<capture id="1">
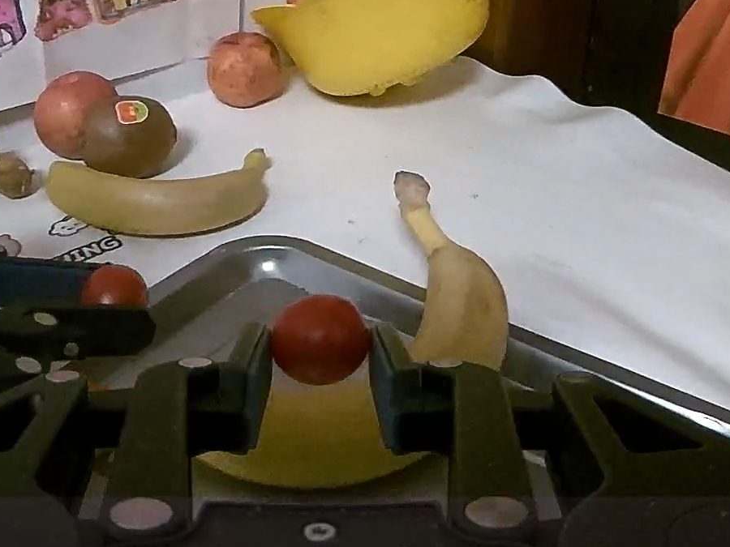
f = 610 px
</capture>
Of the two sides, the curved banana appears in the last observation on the left.
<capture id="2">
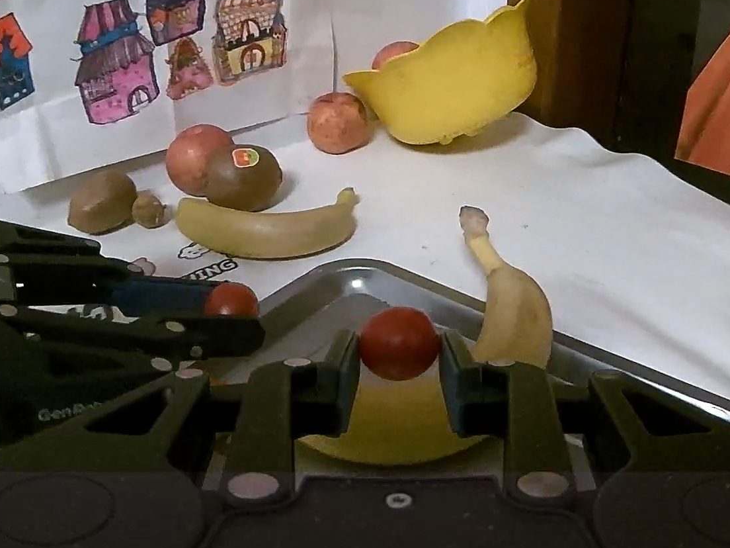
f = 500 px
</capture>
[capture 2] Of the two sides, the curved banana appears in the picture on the left.
